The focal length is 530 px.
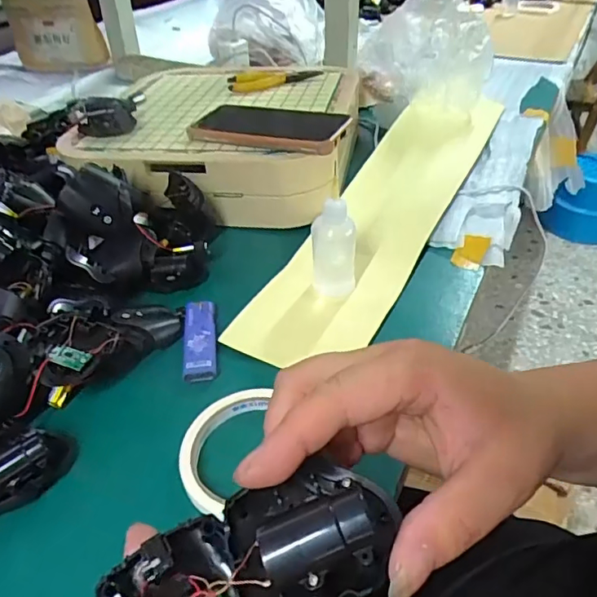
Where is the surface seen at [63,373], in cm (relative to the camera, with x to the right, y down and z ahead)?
(-15.9, 5.1, 35.8)

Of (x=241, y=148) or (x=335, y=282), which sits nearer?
(x=335, y=282)

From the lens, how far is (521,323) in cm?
148.6

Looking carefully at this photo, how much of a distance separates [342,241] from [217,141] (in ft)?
0.603

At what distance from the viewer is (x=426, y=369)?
20.4cm

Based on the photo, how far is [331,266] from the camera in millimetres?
444

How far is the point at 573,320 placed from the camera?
1483 millimetres

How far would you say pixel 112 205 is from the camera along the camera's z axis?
0.443 meters

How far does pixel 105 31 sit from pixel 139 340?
779 mm

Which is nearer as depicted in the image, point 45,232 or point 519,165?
point 45,232

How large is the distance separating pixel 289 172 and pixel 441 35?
0.938ft

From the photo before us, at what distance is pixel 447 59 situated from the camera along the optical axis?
62.3 centimetres

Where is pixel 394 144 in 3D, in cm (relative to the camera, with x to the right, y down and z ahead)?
(10.8, -17.4, 59.9)

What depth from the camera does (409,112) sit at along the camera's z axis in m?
0.637

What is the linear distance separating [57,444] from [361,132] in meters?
0.562

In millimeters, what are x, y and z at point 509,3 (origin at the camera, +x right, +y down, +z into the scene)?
(467, -653, 1172)

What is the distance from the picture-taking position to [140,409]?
1.200 ft

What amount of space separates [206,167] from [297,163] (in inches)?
3.49

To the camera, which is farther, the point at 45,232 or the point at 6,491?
the point at 45,232

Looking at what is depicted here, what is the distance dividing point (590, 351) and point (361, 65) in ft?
3.511

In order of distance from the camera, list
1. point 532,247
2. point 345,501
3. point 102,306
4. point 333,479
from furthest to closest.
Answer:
1. point 532,247
2. point 102,306
3. point 333,479
4. point 345,501

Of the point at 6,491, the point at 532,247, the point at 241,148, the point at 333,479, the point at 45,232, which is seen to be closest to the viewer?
the point at 333,479

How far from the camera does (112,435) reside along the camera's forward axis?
35.1 cm
